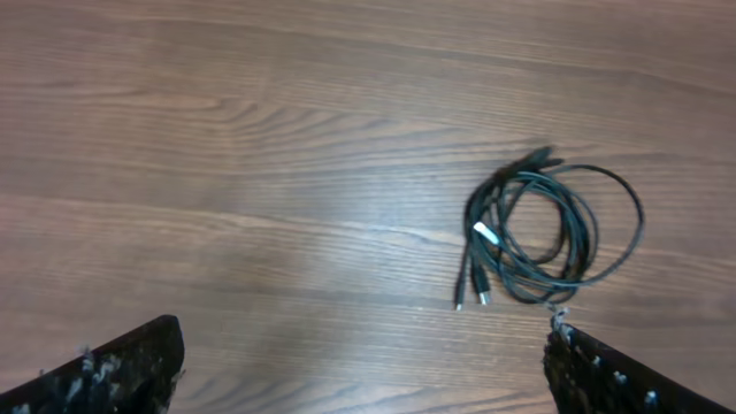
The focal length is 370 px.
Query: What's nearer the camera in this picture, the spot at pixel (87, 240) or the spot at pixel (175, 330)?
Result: In the depth comparison of the spot at pixel (87, 240) and the spot at pixel (175, 330), the closer one is the spot at pixel (175, 330).
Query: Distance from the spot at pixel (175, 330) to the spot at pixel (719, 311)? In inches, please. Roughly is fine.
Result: From the spot at pixel (719, 311) to the spot at pixel (175, 330) it is 23 inches.
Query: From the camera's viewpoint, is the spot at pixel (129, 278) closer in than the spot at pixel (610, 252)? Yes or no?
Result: yes
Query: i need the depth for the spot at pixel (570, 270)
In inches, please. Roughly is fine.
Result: Looking through the camera, the spot at pixel (570, 270) is about 16 inches away.
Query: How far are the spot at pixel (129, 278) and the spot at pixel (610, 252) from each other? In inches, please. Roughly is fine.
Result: The distance of the spot at pixel (129, 278) from the spot at pixel (610, 252) is about 20 inches.
